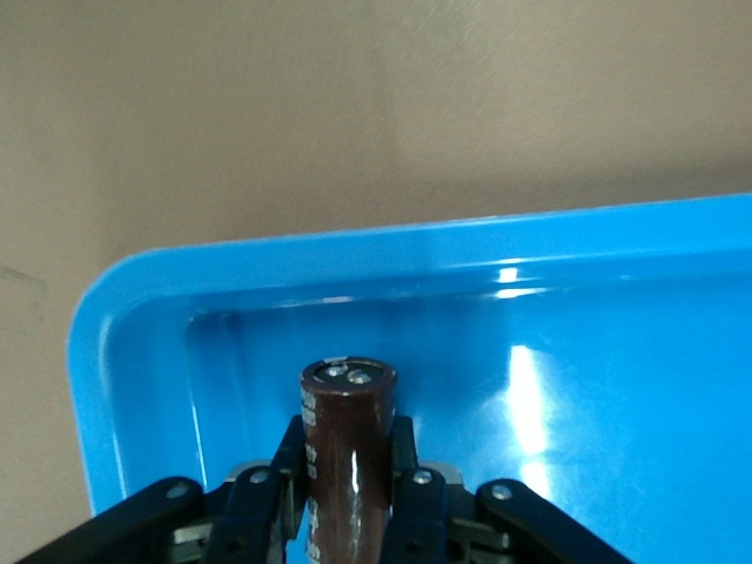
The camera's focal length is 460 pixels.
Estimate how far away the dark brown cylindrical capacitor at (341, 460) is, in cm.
13.5
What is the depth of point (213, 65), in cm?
15.8
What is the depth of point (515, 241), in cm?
12.5
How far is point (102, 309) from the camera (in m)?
0.139
